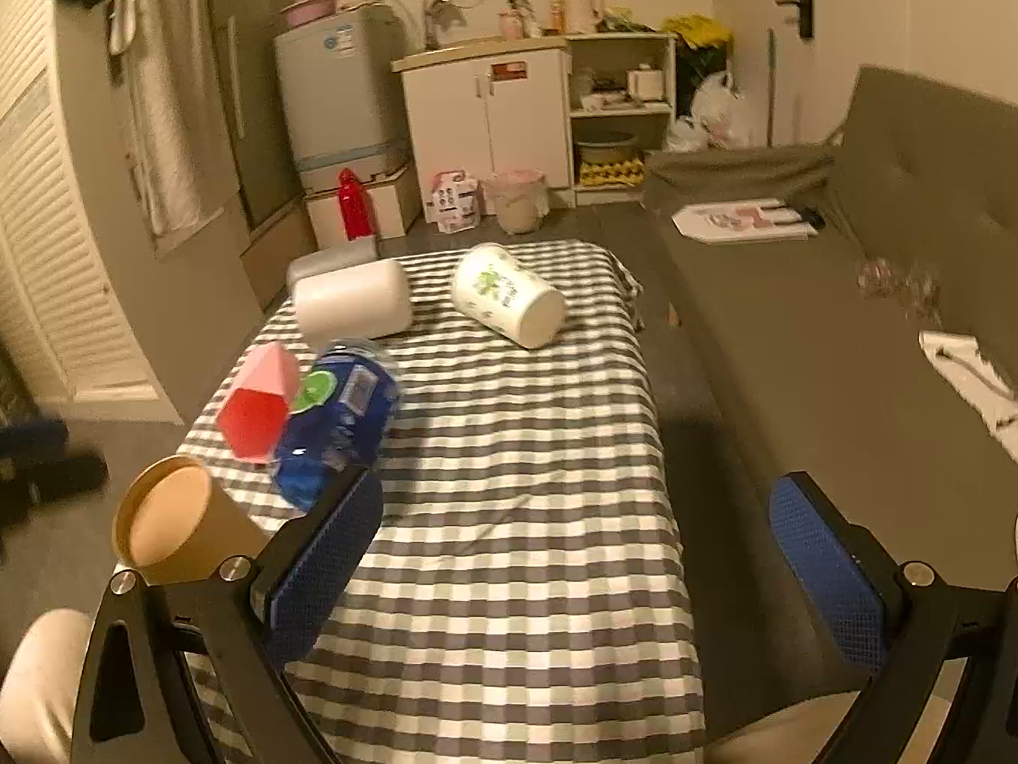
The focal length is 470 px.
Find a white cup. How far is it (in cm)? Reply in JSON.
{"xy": [496, 289], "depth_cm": 36.5}
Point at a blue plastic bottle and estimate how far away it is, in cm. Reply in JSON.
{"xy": [345, 406], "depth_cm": 24.5}
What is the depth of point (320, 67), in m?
1.511
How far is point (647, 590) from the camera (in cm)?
20.4
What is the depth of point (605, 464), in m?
0.275
